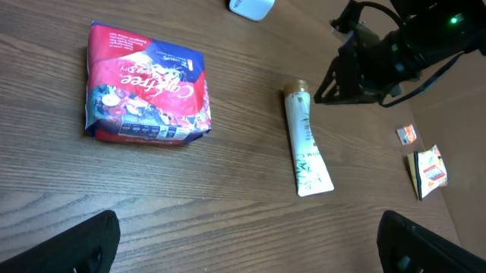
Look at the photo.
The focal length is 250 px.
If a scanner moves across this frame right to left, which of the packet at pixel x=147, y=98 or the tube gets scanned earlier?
the tube

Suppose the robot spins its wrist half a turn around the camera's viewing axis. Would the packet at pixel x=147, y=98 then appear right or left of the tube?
right

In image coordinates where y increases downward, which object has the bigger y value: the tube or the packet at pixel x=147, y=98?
the tube

